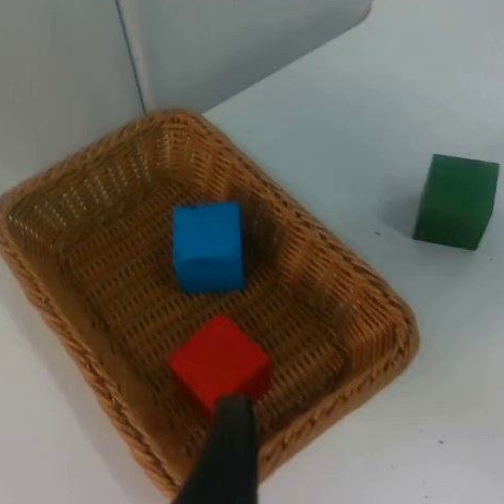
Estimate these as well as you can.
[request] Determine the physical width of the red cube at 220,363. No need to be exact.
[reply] 2 inches
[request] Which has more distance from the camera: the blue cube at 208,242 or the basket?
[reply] the basket
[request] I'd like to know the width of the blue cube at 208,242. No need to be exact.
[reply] 2 inches
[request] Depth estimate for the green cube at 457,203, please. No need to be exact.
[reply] 19 inches
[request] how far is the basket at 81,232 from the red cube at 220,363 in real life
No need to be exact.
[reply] 8 inches
